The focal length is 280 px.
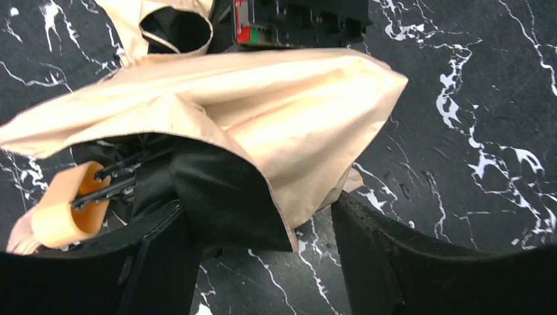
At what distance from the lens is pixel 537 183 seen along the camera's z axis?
219 mm

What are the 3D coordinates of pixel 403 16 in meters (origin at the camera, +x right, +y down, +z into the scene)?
(0.102, -0.113, 0.219)

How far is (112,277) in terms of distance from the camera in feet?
0.198

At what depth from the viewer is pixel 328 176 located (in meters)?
0.111

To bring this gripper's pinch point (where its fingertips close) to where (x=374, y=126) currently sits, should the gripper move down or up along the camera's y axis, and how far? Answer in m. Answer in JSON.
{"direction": "up", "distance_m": 0.031}

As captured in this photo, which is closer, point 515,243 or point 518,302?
point 518,302

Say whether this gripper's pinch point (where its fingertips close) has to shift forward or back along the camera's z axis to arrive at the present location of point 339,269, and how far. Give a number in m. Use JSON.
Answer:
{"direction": "forward", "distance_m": 0.061}

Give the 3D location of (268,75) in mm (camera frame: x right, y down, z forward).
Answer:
(-1, -28, 94)

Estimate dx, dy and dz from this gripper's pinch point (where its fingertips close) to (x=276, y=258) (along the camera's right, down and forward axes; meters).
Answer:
(0.005, 0.054, 0.059)

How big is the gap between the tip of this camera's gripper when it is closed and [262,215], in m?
0.036

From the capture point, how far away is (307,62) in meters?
0.098

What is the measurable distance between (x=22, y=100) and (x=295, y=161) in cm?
22.1

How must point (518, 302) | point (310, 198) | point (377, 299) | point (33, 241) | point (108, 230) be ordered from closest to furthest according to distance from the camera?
1. point (518, 302)
2. point (377, 299)
3. point (310, 198)
4. point (33, 241)
5. point (108, 230)

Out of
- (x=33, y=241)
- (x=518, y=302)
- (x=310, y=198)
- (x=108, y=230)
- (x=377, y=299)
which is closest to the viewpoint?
(x=518, y=302)

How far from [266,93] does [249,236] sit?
6.0 cm

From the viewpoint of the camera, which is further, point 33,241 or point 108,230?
point 108,230

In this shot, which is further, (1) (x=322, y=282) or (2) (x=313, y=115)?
(1) (x=322, y=282)

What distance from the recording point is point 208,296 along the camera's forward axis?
205 millimetres

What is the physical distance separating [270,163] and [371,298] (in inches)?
2.14

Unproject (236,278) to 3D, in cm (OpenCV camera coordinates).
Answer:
(-2.7, 8.6, 20.7)

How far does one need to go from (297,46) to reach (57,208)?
0.478 ft

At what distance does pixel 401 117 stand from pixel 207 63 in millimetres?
164

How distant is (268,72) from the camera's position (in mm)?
94

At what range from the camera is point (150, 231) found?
0.086 meters

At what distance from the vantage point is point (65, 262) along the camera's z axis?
0.047m

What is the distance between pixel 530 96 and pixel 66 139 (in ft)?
1.000

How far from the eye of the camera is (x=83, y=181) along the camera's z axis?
0.535 feet
